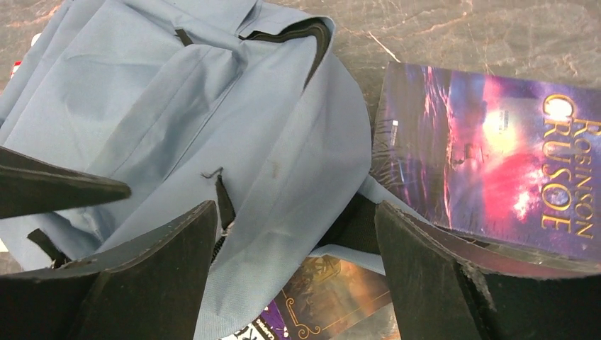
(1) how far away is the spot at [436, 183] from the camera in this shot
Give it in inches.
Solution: 9.9
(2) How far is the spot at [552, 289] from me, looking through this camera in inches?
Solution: 1.8
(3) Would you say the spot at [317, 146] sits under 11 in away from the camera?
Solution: yes
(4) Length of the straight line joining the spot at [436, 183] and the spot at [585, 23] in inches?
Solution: 9.0
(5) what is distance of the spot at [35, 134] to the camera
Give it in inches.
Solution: 12.4
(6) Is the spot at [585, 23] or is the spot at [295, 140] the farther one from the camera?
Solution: spot at [585, 23]
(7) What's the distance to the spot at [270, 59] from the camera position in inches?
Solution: 12.0
